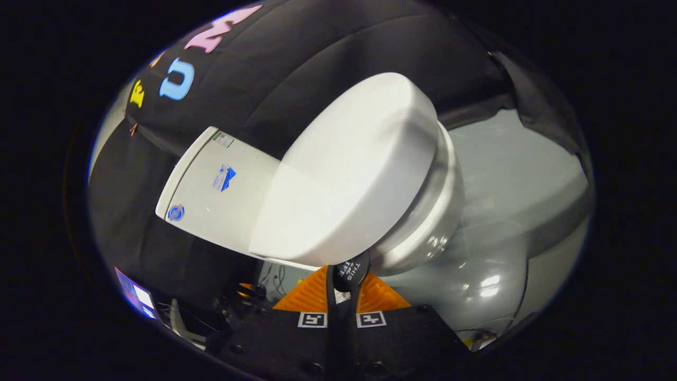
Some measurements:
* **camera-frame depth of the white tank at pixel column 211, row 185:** 379 millimetres
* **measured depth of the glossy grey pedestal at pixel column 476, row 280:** 235 millimetres
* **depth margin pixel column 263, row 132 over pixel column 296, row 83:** 226 millimetres
